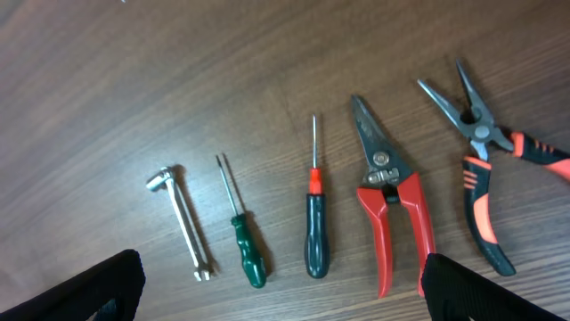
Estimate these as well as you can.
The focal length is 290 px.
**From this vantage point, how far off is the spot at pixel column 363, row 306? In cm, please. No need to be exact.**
26 centimeters

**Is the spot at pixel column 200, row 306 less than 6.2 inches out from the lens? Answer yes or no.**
no

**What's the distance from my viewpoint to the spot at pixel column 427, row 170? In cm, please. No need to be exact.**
24 centimeters

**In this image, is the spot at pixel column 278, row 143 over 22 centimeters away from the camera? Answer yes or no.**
yes

